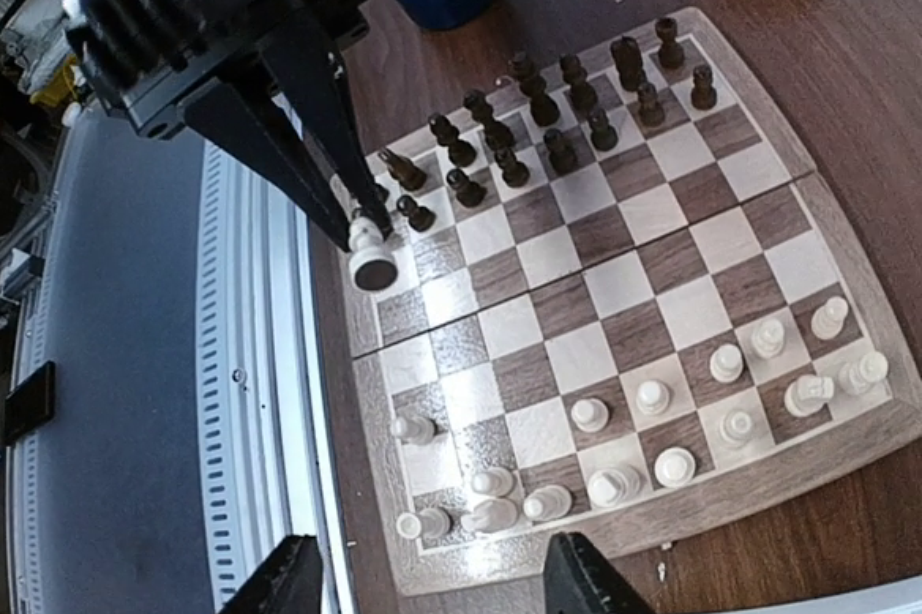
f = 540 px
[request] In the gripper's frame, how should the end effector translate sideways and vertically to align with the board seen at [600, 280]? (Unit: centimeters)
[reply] 8.8 to the right; 2.1 down
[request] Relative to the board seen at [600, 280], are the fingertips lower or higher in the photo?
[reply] lower
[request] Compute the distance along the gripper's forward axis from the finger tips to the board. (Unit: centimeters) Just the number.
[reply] 18.1
